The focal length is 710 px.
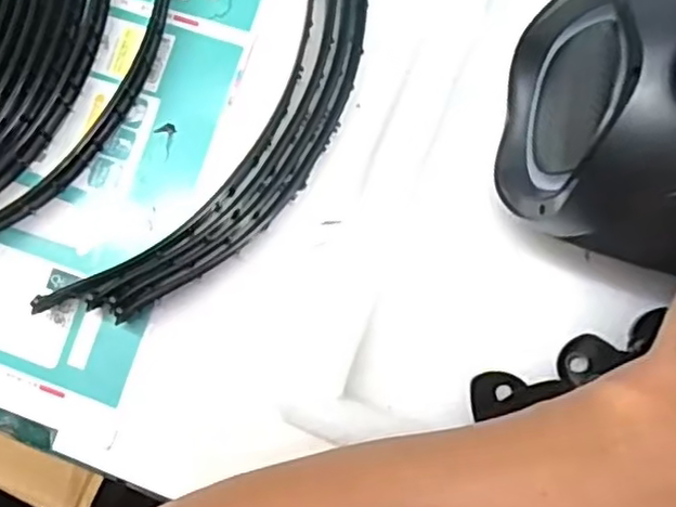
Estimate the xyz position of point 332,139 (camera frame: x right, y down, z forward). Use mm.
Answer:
(-5, -61, 382)

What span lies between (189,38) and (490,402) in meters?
0.241

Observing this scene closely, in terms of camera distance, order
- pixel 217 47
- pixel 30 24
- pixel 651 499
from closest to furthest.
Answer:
pixel 651 499 < pixel 30 24 < pixel 217 47

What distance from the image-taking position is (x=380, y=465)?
0.924ft

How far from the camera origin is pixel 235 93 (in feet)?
1.249

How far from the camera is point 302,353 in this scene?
35.2 cm

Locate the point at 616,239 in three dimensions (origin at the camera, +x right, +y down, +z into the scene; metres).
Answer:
(0.112, -0.006, 0.333)

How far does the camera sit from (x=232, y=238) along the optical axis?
0.368m

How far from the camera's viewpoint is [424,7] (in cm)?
39.0

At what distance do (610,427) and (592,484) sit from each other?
2.0 centimetres

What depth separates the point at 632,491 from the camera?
0.254 metres

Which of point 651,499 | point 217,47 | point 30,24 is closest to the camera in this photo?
point 651,499

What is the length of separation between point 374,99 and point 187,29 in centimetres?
10.8

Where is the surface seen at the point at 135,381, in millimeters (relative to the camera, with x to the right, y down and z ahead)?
(-106, 68, 361)

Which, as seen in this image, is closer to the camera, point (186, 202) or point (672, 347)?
point (672, 347)

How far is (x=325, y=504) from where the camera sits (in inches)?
11.09

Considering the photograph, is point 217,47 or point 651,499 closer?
point 651,499

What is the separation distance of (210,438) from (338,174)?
150mm

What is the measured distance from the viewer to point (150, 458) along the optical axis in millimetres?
356

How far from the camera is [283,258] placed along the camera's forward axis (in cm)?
37.0

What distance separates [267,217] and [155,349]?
0.091m

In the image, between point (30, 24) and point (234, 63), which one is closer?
point (30, 24)

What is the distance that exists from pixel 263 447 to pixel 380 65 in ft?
0.681
